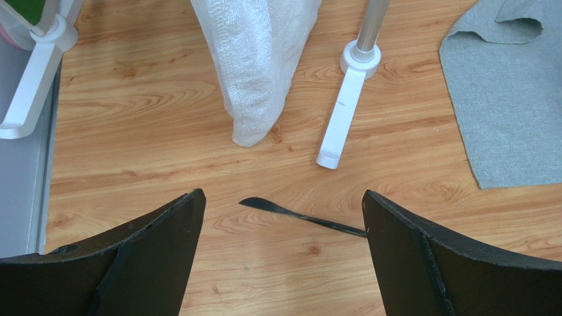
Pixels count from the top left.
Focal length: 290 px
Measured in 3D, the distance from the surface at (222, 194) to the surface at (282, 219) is eighty-eight millimetres.
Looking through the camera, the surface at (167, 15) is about four hundred eighty-five millimetres away.
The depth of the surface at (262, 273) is three hundred fifty-eight millimetres.
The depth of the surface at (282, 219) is three hundred seventy-eight millimetres.
